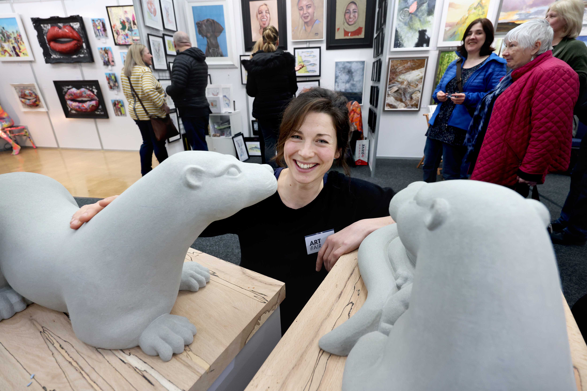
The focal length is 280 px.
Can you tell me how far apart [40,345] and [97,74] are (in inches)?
212

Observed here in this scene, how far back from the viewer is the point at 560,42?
188 centimetres

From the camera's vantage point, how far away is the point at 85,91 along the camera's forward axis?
481 centimetres

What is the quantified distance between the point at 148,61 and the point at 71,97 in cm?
327

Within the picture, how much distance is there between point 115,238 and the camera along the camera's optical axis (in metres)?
0.63

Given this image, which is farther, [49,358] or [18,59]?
[18,59]

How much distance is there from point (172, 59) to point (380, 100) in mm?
2522

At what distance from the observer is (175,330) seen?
0.71 m

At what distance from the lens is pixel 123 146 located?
5.13 m

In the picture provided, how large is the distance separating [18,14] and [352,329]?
658 cm

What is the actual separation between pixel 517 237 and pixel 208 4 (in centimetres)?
487

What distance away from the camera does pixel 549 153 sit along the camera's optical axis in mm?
1584

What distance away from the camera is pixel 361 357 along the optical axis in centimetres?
59

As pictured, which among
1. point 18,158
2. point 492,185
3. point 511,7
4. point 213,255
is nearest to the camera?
point 492,185

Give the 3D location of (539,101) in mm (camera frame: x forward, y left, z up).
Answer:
(1527, -1339, 514)

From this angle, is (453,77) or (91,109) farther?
(91,109)

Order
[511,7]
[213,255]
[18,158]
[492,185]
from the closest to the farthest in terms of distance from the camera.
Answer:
[492,185] → [213,255] → [511,7] → [18,158]

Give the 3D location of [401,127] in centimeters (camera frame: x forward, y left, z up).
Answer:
(431, -166, 106)

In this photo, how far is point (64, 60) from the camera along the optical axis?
464 centimetres

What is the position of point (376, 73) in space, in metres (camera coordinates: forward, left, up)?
(3.62, -1.07, 1.58)

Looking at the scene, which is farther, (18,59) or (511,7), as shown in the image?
(18,59)

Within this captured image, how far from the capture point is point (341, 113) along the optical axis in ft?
3.99

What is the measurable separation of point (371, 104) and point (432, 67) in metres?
0.93
